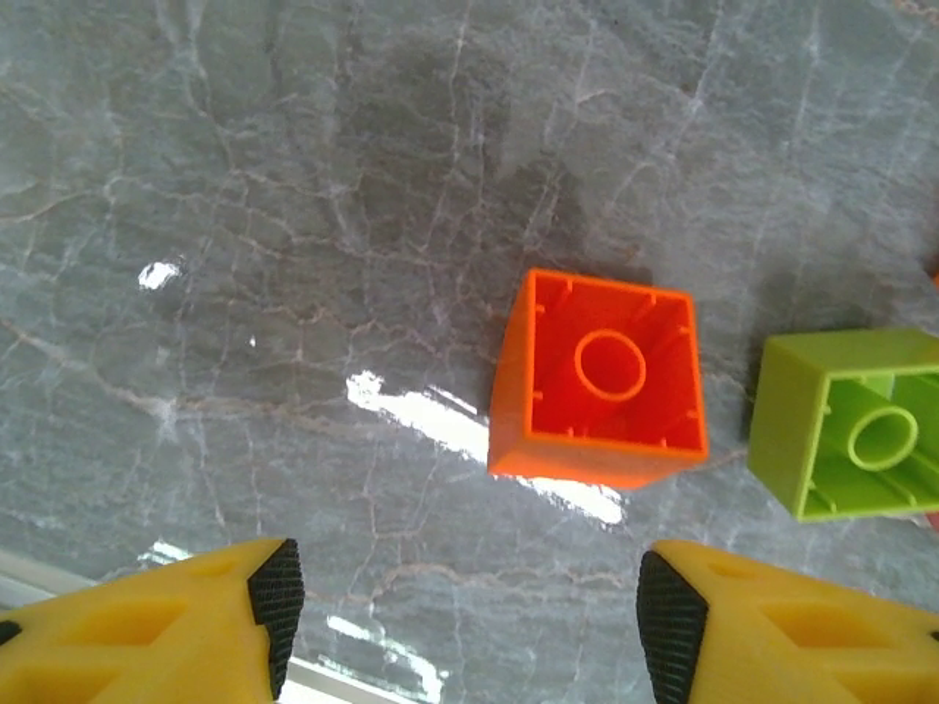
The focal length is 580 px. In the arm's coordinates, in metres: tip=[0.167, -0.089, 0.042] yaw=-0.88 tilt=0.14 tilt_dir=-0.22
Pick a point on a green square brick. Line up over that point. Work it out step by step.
Green square brick: at (851, 423)
Going straight down, the gripper lands at: (452, 454)
Gap right in the picture ≈ 0.073 m
Gap up in the picture ≈ 0.013 m
Picture right, in the arm's axes = (cos(yaw), sin(yaw)) = (cos(-0.88), sin(-0.88)) = (0.637, -0.771)
Picture up, in the arm's axes = (-sin(yaw), cos(yaw)) = (0.771, 0.637)
Move = gap right × picture right + gap up × picture up = 0.073 × (0.637, -0.771) + 0.013 × (0.771, 0.637) = (0.057, -0.048) m
Goal = tip + move = (0.167, -0.089) + (0.057, -0.048) = (0.224, -0.137) m
Length of the move = √(0.057² + (-0.048)²) = 0.075 m
Already lined up (within 0.02 m)? 0.075 ≥ 0.02, so no
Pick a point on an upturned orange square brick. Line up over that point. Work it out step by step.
Upturned orange square brick: at (599, 379)
Going straight down, the gripper lands at: (452, 454)
Gap right in the picture ≈ 0.026 m
Gap up in the picture ≈ 0.022 m
Picture right, in the arm's axes = (cos(yaw), sin(yaw)) = (cos(-0.88), sin(-0.88)) = (0.637, -0.771)
Picture up, in the arm's axes = (-sin(yaw), cos(yaw)) = (0.771, 0.637)
Move = gap right × picture right + gap up × picture up = 0.026 × (0.637, -0.771) + 0.022 × (0.771, 0.637) = (0.034, -0.006) m
Goal = tip + move = (0.167, -0.089) + (0.034, -0.006) = (0.201, -0.095) m
Length of the move = √(0.034² + (-0.006)²) = 0.035 m
Already lined up (within 0.02 m)? 0.035 ≥ 0.02, so no
